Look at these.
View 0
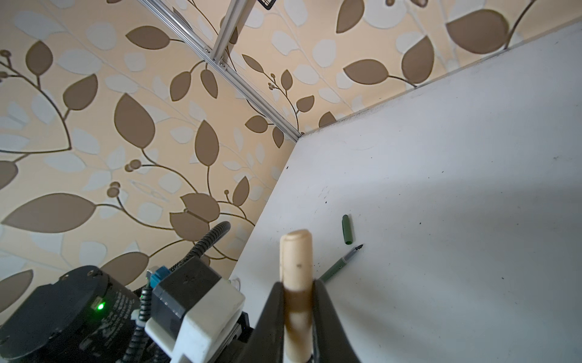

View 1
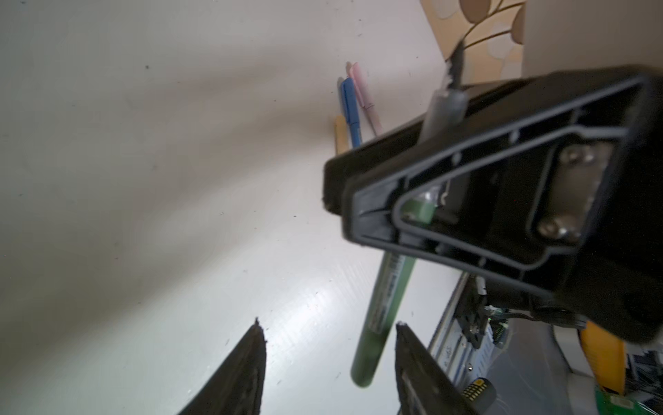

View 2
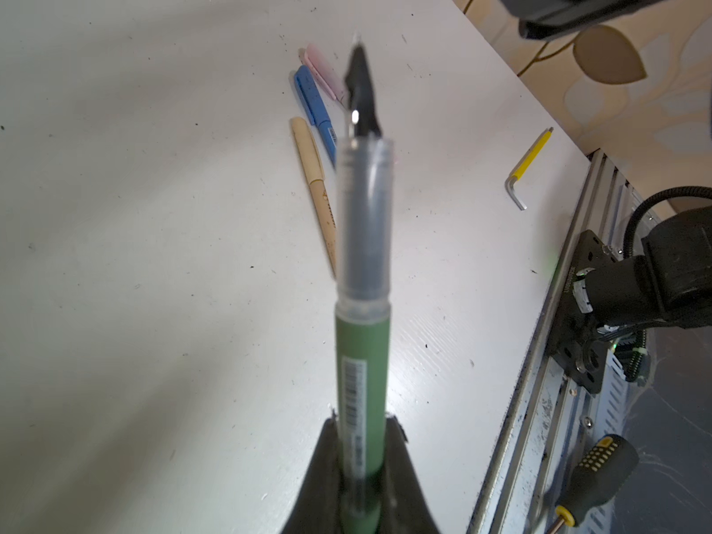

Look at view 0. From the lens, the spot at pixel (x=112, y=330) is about 154 millimetres away.
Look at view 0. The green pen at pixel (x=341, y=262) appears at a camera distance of 363 millimetres.
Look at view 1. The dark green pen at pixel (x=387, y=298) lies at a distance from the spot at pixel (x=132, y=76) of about 222 millimetres.
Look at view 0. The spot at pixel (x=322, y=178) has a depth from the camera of 570 millimetres.
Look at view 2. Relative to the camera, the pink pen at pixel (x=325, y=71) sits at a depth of 293 millimetres.
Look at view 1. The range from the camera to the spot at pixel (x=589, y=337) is 551 millimetres.
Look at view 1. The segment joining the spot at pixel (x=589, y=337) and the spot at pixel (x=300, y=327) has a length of 756 millimetres.
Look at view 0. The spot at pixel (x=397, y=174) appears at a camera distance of 387 millimetres.
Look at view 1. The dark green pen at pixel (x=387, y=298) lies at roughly 84 millimetres from the camera.
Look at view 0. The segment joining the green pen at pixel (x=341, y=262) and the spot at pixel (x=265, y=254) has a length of 285 millimetres.
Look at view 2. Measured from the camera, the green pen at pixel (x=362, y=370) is 63 millimetres away.
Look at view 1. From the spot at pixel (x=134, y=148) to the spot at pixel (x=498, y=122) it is 210 millimetres.
